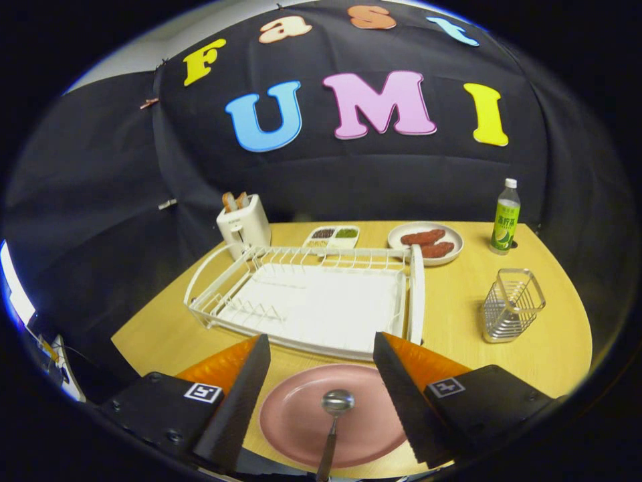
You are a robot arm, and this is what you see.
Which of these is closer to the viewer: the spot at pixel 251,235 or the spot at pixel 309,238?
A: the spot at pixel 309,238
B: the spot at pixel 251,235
B
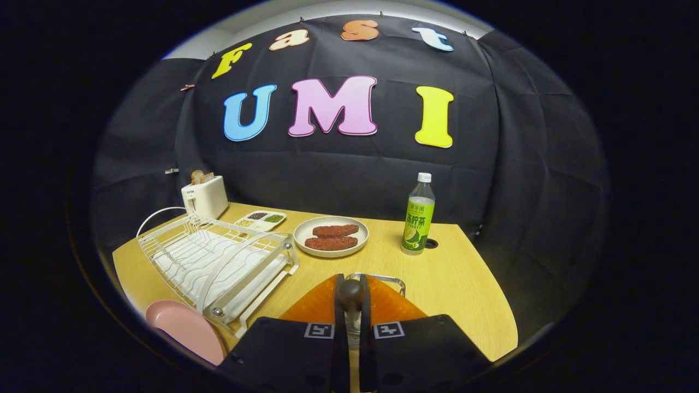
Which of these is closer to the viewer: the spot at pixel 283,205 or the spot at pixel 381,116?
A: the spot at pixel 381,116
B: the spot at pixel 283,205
A
